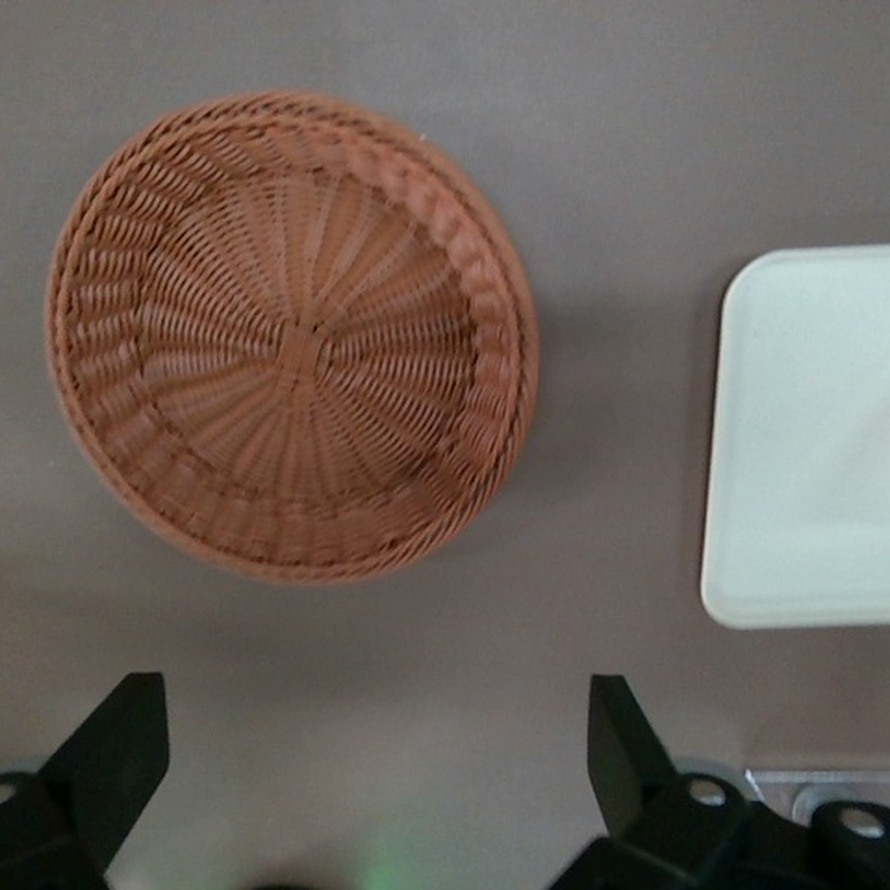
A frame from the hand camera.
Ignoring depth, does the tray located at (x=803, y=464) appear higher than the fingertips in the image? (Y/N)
Y
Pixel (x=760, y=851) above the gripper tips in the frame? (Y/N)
N
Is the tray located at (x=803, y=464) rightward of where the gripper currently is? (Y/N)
Y
